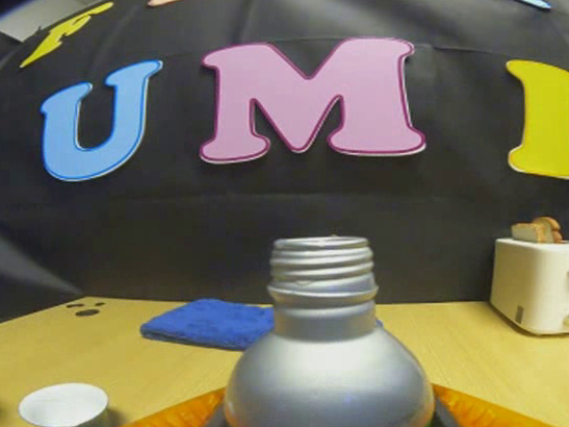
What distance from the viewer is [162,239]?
0.56 metres

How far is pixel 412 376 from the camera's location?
0.257 feet

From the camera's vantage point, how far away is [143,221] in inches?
21.96

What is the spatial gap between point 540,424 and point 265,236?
495mm

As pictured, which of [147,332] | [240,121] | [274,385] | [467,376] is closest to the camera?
[274,385]

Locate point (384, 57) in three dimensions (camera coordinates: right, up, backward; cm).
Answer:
(15.1, 32.1, -45.2)

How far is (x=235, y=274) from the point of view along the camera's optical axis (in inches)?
21.72

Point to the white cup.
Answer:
(63,405)

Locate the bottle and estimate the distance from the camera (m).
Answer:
[328, 397], 0.069 m

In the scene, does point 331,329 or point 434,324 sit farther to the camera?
point 434,324

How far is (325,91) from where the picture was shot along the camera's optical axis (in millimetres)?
476

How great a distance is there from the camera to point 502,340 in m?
0.32

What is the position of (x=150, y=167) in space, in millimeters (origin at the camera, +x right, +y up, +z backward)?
(-247, 111, -535)

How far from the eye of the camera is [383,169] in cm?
48.9

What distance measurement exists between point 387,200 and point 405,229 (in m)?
0.06

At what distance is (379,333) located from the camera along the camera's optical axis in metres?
0.09

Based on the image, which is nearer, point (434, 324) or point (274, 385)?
point (274, 385)

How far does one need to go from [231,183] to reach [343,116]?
0.22m

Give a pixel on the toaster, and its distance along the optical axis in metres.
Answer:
(547, 284), 0.314 metres

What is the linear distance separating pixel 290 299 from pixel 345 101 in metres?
0.47
